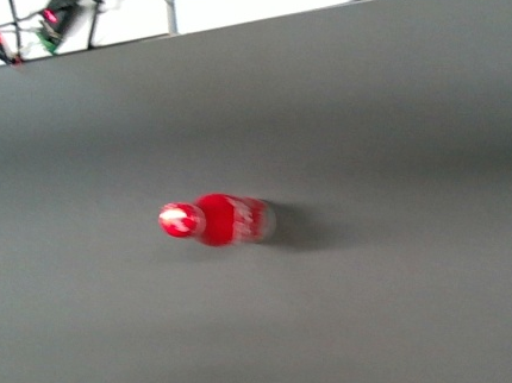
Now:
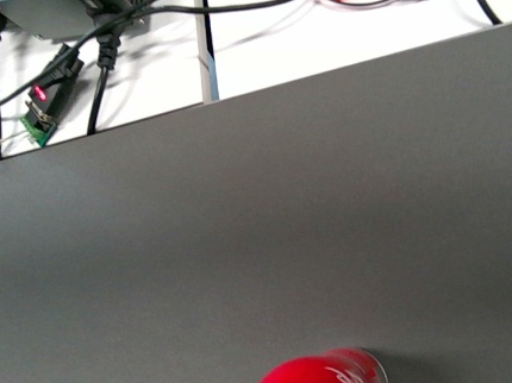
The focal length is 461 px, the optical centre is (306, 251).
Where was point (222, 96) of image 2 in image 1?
[182, 30]
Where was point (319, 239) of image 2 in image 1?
[240, 134]
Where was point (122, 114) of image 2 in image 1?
[110, 35]
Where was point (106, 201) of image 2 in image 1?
[103, 100]
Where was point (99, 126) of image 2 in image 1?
[94, 43]
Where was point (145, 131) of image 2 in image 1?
[128, 51]
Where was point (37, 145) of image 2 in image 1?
[49, 53]
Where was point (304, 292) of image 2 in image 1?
[230, 166]
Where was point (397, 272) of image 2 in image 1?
[283, 157]
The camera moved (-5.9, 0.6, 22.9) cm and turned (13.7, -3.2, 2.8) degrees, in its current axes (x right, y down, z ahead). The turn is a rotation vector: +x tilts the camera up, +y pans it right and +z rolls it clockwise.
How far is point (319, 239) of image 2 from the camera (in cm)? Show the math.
Same point in image 1: (240, 134)
Lens distortion: small
Corrected for the turn = (240, 134) rotated by (-13.7, 3.2, -2.8) degrees = (265, 250)
Shift in x = 265 − 319 = -54 px
Pixels from centre = 265 − 306 = -41 px
Depth = (focal length × move right − pixels from centre × move ahead) ÷ shift = (461 × (-5.9) − (-41) × 22.9) ÷ (-54) = (-2719.9 − (-938.9)) ÷ (-54) = -1781 ÷ (-54) = 33.0 cm
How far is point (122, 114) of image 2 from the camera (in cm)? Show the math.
Same point in image 1: (110, 35)
Lens distortion: small
Corrected for the turn = (110, 35) rotated by (-13.7, 3.2, -2.8) degrees = (146, 169)
Shift in y = 169 − 114 = 55 px
Pixels from centre = 169 − 251 = -82 px
Depth = (focal length × move down − pixels from centre × move ahead) ÷ shift = (461 × 0.6 − (-82) × 22.9) ÷ 55 = (276.6 − (-1877.8)) ÷ 55 = 2154.4 ÷ 55 = 39.2 cm
